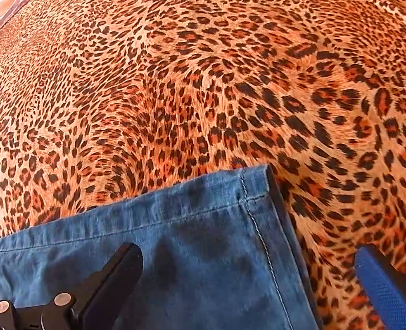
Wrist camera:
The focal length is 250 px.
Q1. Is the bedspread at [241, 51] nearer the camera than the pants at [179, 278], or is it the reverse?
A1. the pants

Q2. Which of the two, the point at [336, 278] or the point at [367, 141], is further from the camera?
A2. the point at [367, 141]

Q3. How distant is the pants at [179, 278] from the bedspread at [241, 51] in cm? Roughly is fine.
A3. about 20 cm

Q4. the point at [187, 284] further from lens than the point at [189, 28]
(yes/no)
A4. no

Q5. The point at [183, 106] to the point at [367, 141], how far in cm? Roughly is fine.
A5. about 15 cm

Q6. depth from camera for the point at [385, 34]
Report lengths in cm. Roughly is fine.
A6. about 21 cm

